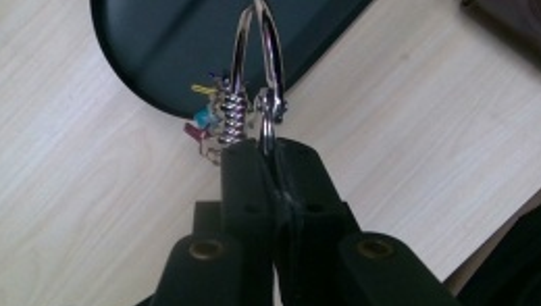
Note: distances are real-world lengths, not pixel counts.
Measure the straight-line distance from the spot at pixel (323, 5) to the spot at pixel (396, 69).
~7.1 centimeters
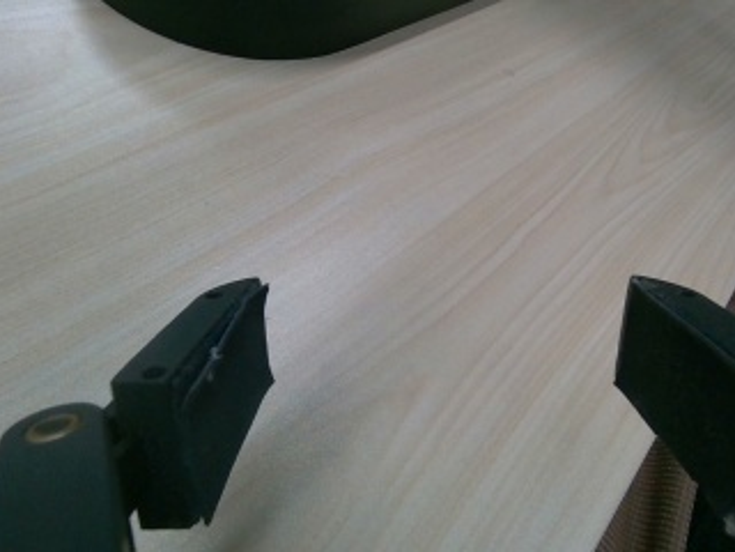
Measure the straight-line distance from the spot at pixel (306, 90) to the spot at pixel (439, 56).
~7.9 centimeters
